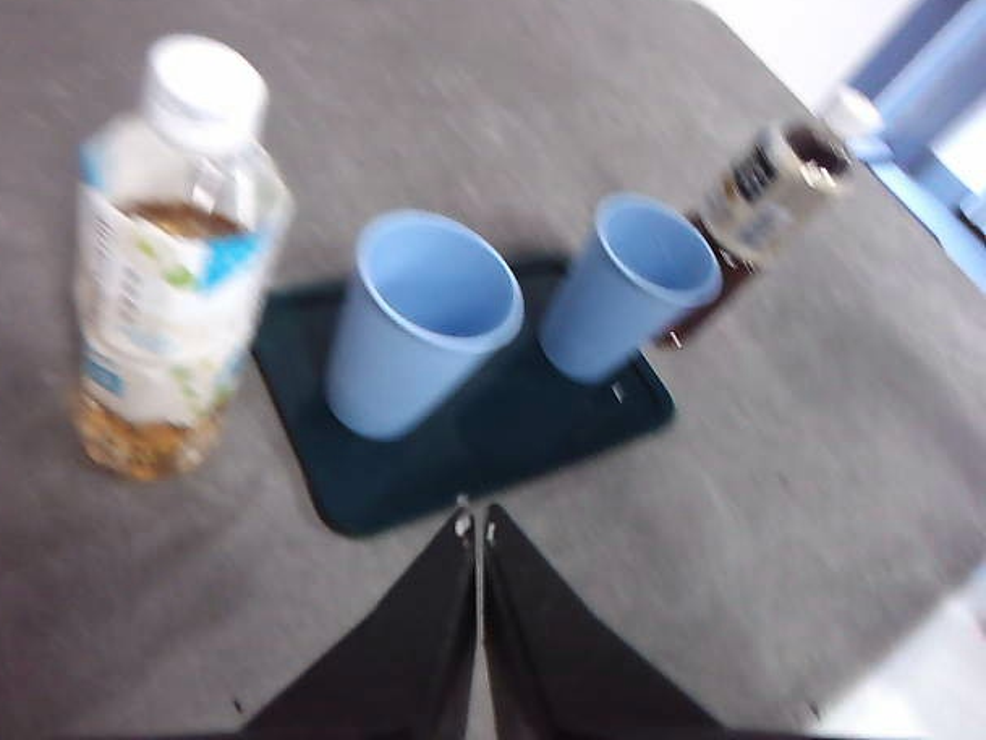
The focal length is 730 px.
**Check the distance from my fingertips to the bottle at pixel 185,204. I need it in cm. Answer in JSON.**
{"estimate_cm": 16.4}

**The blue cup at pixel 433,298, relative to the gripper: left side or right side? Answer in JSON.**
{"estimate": "left"}

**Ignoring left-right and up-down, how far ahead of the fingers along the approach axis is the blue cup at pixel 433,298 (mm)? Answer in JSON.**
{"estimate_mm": 286}

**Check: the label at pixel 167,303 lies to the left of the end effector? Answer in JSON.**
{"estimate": true}

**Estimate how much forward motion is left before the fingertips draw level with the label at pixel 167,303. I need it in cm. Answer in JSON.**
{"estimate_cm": 13.8}

